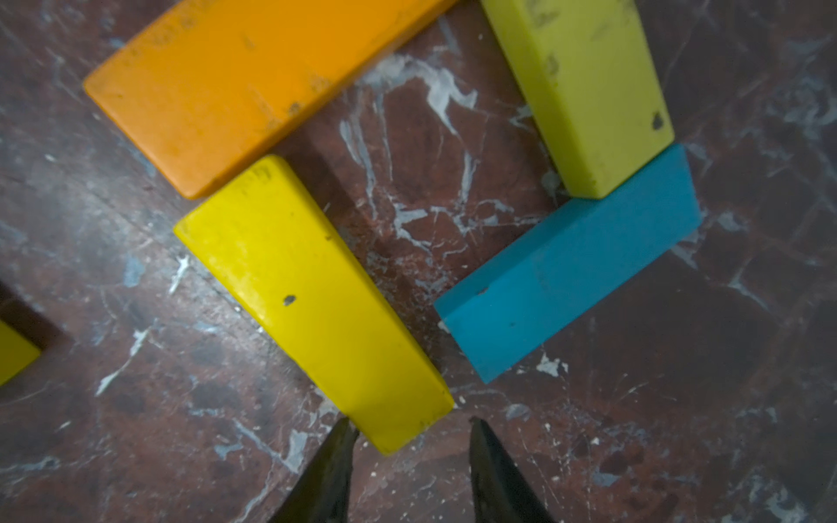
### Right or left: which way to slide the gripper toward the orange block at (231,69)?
The answer is left.

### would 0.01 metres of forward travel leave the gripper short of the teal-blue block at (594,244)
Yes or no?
Yes.

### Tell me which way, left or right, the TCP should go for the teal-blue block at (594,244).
That's right.

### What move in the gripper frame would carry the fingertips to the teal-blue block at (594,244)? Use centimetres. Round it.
It's 6 centimetres to the right, 5 centimetres up and 2 centimetres forward in the gripper's frame.

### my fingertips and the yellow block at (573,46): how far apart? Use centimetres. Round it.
Approximately 11 centimetres.

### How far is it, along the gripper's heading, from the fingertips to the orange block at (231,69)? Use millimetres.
The orange block at (231,69): 13 millimetres.

